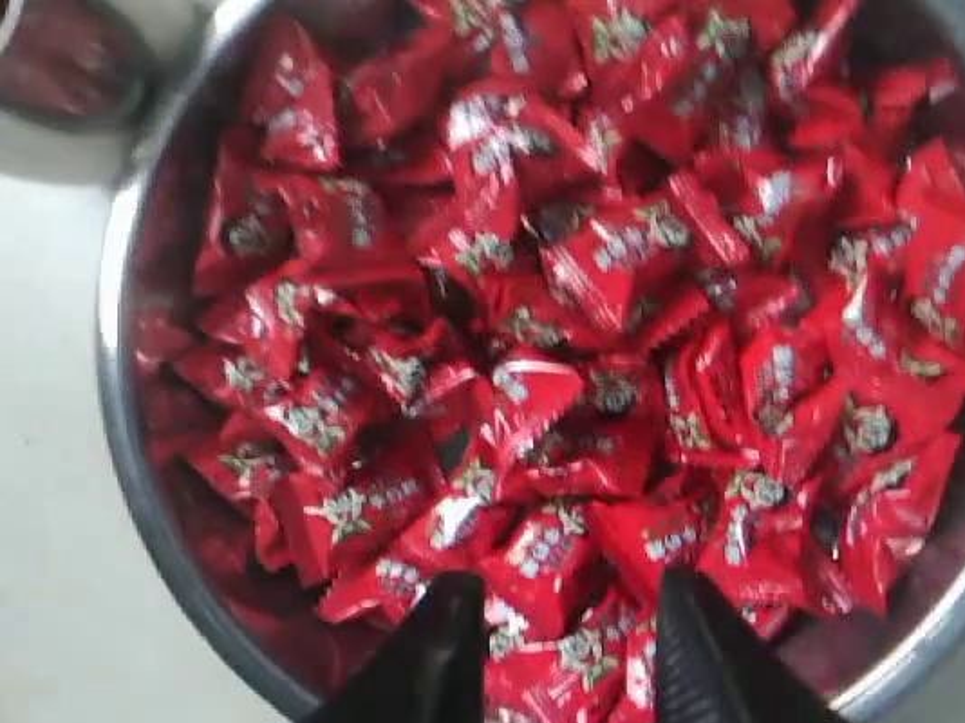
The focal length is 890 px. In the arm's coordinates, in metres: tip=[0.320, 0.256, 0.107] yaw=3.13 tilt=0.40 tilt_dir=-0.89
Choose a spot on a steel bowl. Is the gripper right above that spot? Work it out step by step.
Steel bowl: pixel (864, 660)
Going straight down, the gripper lands at: (671, 505)
Offset right in the image ≈ 0.045 m
Offset up in the image ≈ -0.028 m
Image right, in the arm's axes = (cos(yaw), sin(yaw)) = (cos(3.13), sin(3.13)) = (-1.000, 0.012)
Image up, in the arm's axes = (-sin(yaw), cos(yaw)) = (-0.012, -1.000)
Move = offset right × image right + offset up × image up = 0.045 × (-1.000, 0.012) + (-0.028) × (-0.012, -1.000) = (-0.045, 0.029) m
Target = tip + move = (0.320, 0.256) + (-0.045, 0.029) = (0.275, 0.285) m
Distance to move = √((-0.045)² + 0.029²) = 0.054 m
Lined up (within 0.02 m)? 0.054 ≥ 0.02, so no
